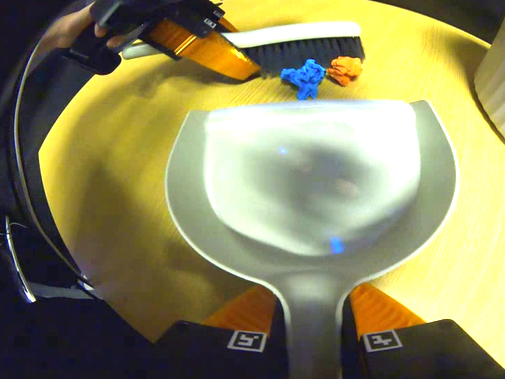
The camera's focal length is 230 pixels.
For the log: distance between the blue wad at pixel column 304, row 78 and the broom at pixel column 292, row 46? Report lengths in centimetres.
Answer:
4.5cm
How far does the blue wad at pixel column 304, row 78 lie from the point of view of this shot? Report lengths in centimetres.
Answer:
17.3cm
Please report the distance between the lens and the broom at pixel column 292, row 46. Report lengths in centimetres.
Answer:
17.1cm
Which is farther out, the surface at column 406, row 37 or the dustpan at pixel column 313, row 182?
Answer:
the surface at column 406, row 37
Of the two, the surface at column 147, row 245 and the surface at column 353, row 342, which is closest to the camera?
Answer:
the surface at column 353, row 342
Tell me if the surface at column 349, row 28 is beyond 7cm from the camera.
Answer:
yes
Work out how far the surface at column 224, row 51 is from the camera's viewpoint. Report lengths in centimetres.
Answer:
16.4cm
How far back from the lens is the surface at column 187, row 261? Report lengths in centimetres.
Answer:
17.1cm
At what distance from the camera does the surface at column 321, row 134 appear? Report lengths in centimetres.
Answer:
15.5cm
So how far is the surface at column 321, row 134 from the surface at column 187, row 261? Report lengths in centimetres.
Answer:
15.9cm
